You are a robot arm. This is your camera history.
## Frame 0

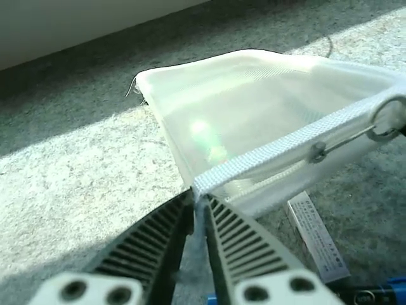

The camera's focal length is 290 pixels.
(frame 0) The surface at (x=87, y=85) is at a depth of 34.9 centimeters.
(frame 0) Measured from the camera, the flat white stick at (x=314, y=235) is 18.9 centimeters away.
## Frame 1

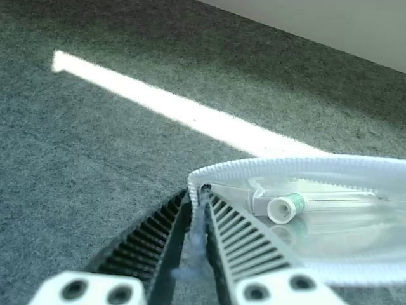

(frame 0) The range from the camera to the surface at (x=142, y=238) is 9.7 centimeters.
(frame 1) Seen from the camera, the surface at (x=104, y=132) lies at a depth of 29.7 centimeters.
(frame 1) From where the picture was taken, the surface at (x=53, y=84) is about 31.6 centimeters away.
